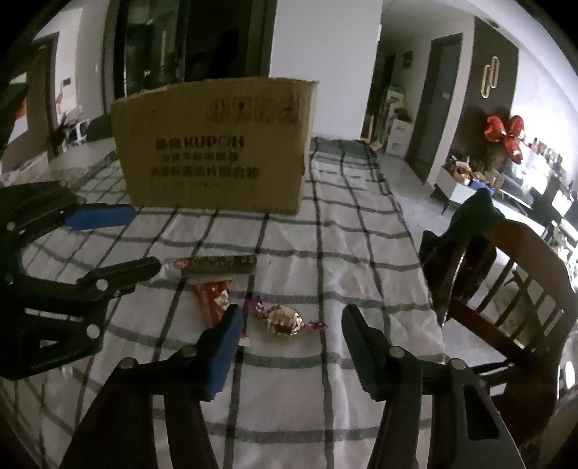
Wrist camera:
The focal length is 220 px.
| camera-to-dark garment @ (473,217) distance | 25.4 cm. |
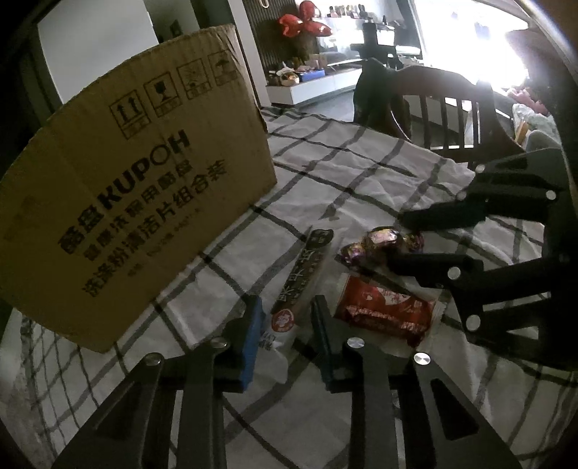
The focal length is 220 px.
| camera-to-large cardboard box @ (126,188) distance | 10.0 cm. |
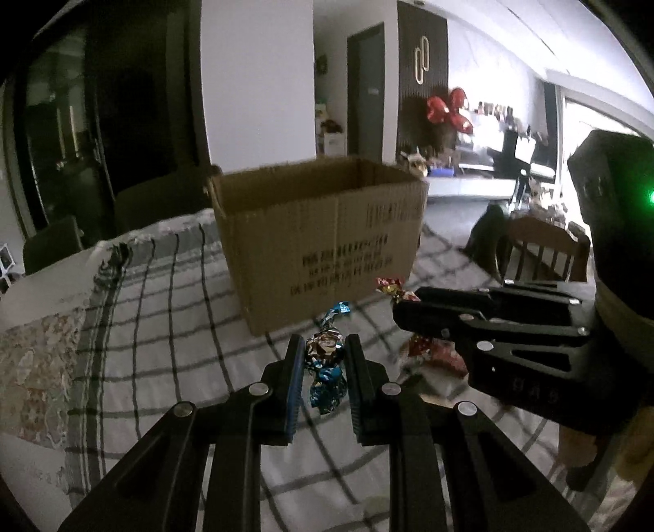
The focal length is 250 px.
| camera-to-red wrapper @ (442,352) distance | 23.5 cm. |
